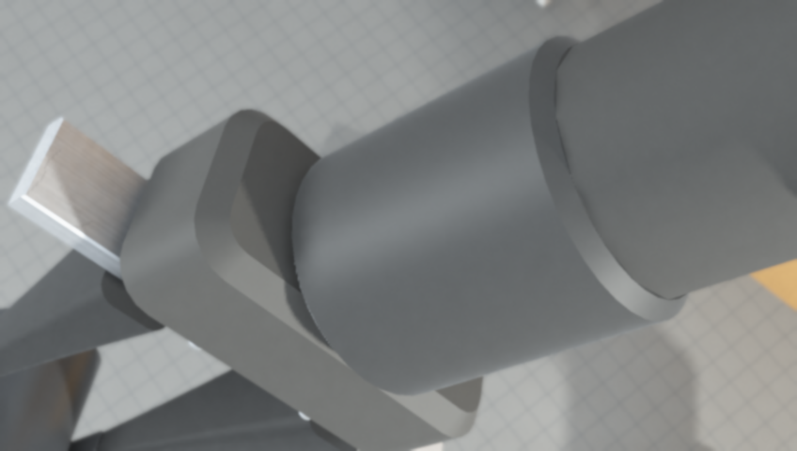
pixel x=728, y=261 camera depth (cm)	16.0
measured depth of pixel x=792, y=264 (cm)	63.5
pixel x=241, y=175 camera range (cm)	19.5
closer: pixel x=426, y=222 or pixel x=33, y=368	pixel x=426, y=222
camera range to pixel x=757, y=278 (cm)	68.5
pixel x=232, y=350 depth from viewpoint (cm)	20.9
